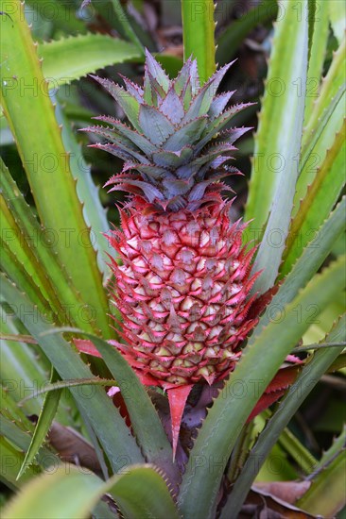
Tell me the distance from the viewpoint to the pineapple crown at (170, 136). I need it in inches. Its depth is about 26 inches.
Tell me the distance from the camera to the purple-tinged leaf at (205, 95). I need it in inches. 26 inches or so.
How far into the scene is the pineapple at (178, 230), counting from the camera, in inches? Maybe 27 inches.
